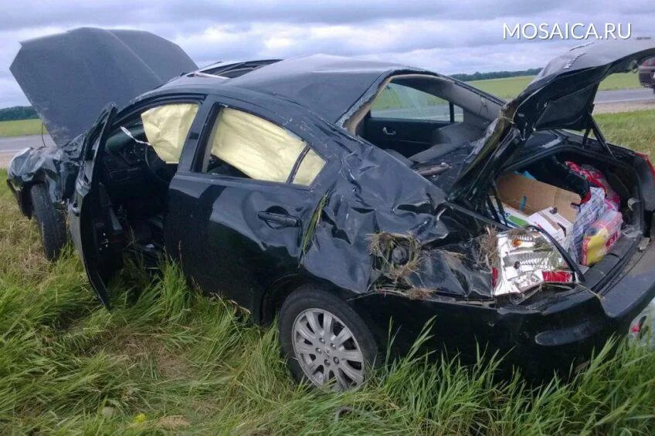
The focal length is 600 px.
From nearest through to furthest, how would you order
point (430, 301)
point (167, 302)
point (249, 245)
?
point (430, 301) < point (249, 245) < point (167, 302)

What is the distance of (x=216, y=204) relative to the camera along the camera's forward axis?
3.07m

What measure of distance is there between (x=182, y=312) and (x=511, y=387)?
6.42ft

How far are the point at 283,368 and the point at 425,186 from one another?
1170 mm

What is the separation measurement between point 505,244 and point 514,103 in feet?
1.86

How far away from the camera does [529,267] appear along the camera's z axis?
2.33 meters

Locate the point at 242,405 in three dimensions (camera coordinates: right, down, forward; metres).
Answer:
(-0.40, 0.88, 2.82)

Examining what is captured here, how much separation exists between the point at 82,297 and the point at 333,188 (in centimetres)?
204

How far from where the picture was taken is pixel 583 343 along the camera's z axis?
7.44 ft

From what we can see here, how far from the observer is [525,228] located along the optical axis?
7.87 feet

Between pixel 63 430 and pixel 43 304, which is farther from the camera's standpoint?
pixel 43 304

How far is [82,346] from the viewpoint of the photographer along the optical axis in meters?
3.37

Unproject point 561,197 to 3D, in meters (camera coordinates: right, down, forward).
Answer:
(1.27, -0.11, 3.24)

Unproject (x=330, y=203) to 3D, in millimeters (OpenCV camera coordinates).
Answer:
(16, -66, 2691)

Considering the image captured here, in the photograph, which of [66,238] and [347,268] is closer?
[347,268]

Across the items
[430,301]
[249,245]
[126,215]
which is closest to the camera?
[430,301]

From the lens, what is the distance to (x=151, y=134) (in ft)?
12.1

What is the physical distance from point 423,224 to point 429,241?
0.08 m

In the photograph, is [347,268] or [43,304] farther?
[43,304]

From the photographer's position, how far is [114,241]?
12.7ft

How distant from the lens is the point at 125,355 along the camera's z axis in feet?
10.5

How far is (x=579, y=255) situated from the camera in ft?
9.59

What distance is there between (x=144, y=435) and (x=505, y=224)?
1.80 m
